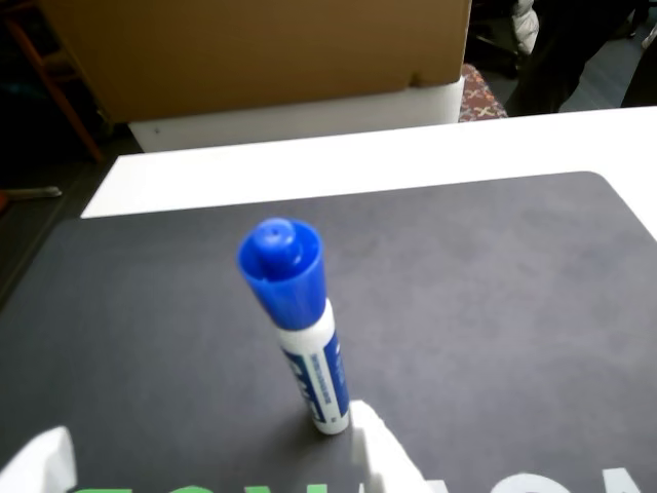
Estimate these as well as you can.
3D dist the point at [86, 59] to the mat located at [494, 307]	17 inches
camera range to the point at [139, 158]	12 inches
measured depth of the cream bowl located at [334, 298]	not in this picture
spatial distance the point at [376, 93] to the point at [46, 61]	52 inches
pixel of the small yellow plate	not in view
